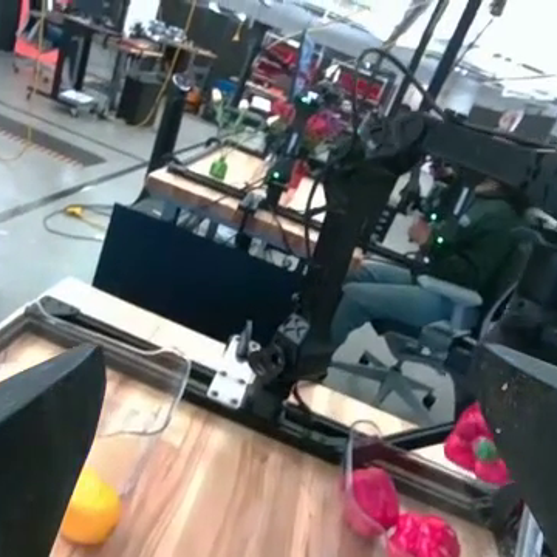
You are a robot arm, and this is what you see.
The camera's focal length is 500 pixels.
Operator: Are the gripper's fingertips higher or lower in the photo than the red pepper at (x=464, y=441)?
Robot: higher
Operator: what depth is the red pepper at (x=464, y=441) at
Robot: 0.482 m
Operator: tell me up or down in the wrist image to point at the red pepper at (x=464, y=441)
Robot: down
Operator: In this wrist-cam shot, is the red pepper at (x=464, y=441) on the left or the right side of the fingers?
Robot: right
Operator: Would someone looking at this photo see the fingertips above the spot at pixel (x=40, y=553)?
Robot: yes
